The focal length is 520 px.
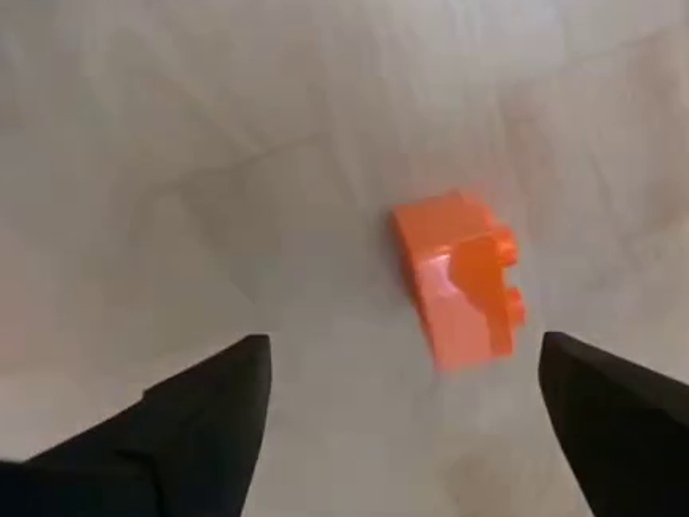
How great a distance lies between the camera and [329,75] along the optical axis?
126 millimetres

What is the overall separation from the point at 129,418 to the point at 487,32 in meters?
0.11

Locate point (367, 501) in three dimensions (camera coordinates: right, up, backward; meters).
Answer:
(0.008, -0.087, -0.182)

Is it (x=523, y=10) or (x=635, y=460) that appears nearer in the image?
(x=635, y=460)

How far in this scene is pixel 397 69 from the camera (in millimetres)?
125

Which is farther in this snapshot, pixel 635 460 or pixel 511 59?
pixel 511 59

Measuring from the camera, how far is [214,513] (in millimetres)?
75

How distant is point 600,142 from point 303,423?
0.12 meters

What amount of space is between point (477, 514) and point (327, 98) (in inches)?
6.12

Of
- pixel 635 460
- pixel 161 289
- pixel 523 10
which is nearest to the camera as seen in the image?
pixel 635 460

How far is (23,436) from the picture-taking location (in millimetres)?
165

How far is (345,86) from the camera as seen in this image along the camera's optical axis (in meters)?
0.13

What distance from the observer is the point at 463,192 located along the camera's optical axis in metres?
0.14

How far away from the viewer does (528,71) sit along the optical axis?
0.13m

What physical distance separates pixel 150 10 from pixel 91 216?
54mm

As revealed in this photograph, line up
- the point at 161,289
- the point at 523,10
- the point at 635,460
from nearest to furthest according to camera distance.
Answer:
the point at 635,460
the point at 523,10
the point at 161,289

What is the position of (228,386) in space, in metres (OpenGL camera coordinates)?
(-0.017, -0.019, -0.079)

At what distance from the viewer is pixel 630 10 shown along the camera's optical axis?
4.79 inches

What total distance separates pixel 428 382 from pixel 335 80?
0.310ft

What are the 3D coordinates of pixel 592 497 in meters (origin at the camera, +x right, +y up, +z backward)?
(0.042, -0.040, -0.085)

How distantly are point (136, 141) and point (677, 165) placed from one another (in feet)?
0.47

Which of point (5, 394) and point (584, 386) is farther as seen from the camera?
point (5, 394)

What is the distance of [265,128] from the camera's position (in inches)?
5.12
